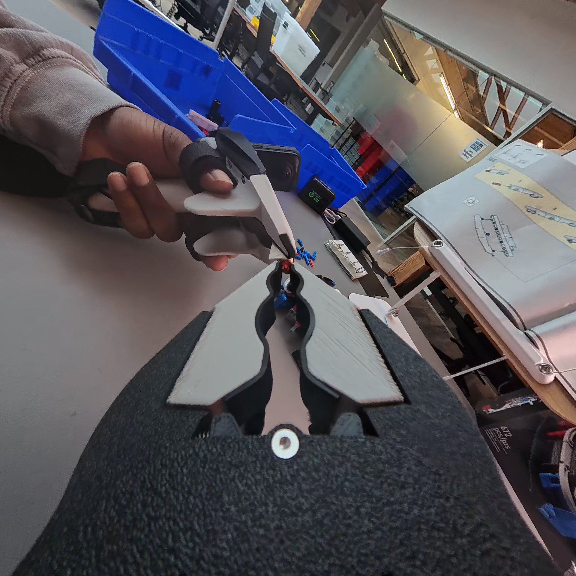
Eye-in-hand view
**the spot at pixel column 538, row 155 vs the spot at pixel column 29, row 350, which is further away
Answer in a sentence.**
I think the spot at pixel column 538, row 155.

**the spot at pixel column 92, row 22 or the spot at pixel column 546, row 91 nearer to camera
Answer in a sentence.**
The nearer one is the spot at pixel column 92, row 22.

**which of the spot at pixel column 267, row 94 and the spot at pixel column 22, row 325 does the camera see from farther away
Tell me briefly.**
Farther: the spot at pixel column 267, row 94

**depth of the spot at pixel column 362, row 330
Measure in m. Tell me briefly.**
Estimated at 0.086 meters.

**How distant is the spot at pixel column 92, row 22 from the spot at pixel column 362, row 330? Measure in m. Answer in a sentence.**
My estimate is 3.413 meters.

